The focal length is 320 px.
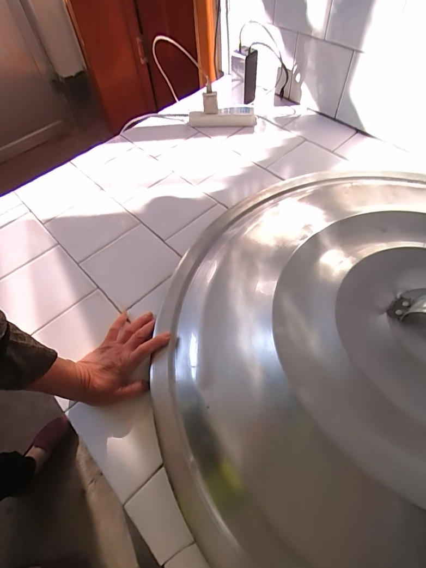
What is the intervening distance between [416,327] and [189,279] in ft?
1.130

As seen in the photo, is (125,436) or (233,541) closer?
(233,541)

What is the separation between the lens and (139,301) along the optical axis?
54.7 cm

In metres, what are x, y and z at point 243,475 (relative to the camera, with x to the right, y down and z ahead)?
(0.037, 0.228, 0.376)

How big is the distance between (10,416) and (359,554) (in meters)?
1.054

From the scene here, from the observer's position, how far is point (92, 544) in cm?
85.2

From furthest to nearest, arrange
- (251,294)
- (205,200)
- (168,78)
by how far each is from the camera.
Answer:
(168,78) → (205,200) → (251,294)

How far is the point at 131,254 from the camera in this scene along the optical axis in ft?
2.067

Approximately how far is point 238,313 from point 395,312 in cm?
21.6

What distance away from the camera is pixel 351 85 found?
0.742 meters

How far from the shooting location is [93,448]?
1.415 ft

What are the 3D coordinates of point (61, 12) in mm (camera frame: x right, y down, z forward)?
(-799, -1435, 1666)

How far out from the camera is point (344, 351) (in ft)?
1.331

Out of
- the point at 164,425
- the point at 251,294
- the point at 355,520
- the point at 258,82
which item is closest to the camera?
the point at 355,520

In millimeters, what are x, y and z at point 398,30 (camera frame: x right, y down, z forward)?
(383, -523, 650)

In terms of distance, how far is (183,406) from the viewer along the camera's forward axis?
1.399 feet

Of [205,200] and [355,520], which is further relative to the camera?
[205,200]

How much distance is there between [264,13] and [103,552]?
66.96 inches

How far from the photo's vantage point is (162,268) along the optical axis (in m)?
0.595

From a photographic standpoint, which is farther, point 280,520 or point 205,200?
point 205,200

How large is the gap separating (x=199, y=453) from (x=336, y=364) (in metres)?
0.205

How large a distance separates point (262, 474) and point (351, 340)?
7.82 inches

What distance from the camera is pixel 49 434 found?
963 mm
